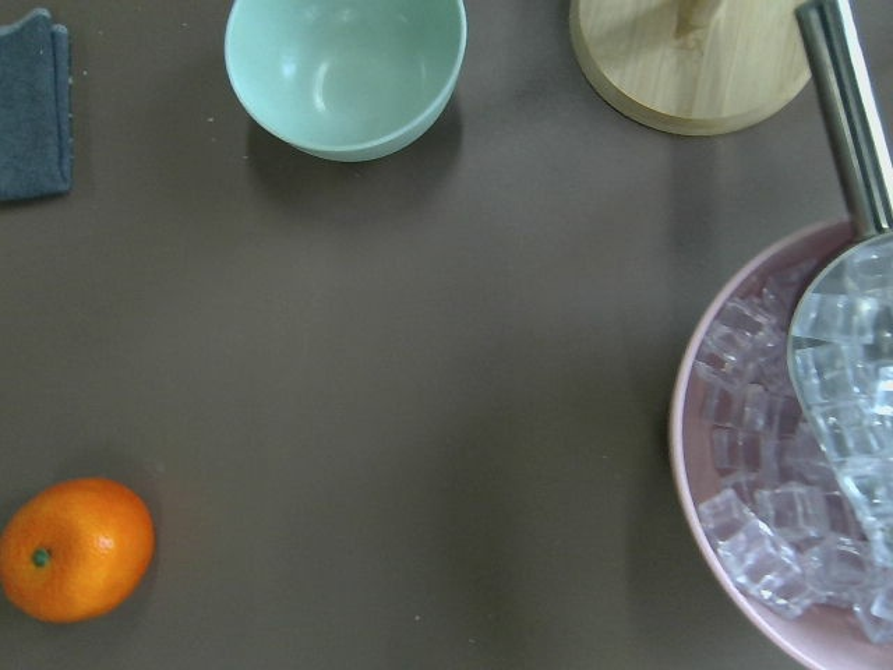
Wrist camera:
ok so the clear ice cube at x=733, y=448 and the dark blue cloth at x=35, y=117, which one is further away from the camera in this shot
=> the dark blue cloth
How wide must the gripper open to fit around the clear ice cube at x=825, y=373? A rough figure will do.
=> 3 centimeters
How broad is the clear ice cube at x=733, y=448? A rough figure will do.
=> 2 centimeters
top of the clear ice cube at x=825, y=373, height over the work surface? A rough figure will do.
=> 9 centimeters
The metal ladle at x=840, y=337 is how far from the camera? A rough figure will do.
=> 27 centimeters
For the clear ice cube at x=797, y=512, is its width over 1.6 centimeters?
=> yep
